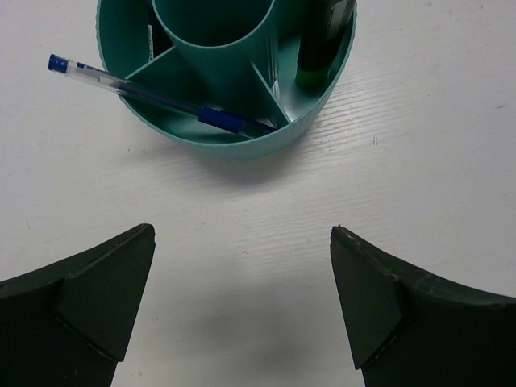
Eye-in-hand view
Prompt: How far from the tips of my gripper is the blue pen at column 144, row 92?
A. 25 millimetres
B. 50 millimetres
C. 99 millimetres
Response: C.

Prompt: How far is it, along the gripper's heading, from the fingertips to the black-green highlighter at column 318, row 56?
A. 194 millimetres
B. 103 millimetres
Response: B.

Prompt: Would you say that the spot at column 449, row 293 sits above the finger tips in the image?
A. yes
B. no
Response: B.

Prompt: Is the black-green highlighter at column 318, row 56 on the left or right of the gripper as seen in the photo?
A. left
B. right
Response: B.

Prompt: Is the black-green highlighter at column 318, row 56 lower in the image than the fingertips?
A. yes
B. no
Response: B.

